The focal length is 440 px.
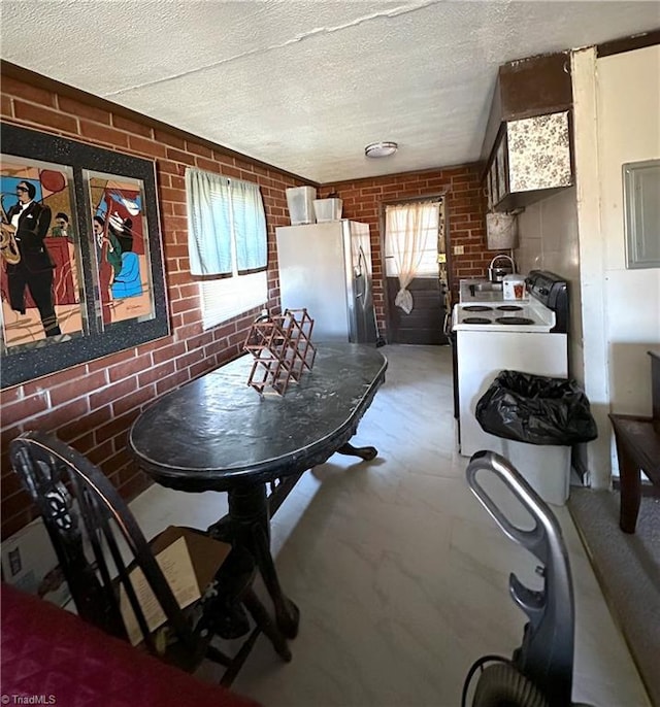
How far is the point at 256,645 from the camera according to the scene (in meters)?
1.51

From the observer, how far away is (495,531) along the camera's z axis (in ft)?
6.65

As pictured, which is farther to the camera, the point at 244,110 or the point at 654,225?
the point at 244,110

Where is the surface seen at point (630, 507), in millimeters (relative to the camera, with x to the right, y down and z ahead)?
(1305, 669, 1896)

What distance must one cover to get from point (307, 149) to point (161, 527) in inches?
120

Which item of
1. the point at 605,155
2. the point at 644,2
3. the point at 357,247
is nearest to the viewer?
the point at 644,2

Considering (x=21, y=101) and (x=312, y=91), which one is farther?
(x=312, y=91)

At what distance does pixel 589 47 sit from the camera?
1998mm

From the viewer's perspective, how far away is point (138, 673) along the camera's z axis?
2.44ft

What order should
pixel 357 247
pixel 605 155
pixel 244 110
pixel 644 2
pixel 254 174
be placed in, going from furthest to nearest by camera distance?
pixel 357 247, pixel 254 174, pixel 244 110, pixel 605 155, pixel 644 2

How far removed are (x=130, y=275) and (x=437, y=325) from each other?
155 inches

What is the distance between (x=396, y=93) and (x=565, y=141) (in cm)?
95

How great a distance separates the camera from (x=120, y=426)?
2471 millimetres

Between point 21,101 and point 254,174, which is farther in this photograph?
point 254,174

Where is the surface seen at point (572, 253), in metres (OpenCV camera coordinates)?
(1.26, -0.52, 2.27)

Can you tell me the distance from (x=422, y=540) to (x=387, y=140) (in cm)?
301

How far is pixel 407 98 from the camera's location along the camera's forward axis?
2568 mm

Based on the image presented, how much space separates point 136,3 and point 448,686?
2.41m

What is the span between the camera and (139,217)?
2.60 metres

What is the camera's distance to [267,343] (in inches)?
74.4

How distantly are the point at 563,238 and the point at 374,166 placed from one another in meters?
2.60

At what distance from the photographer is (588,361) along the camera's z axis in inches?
86.2

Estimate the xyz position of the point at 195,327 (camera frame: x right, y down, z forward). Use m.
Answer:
(-0.97, -0.19, 3.14)
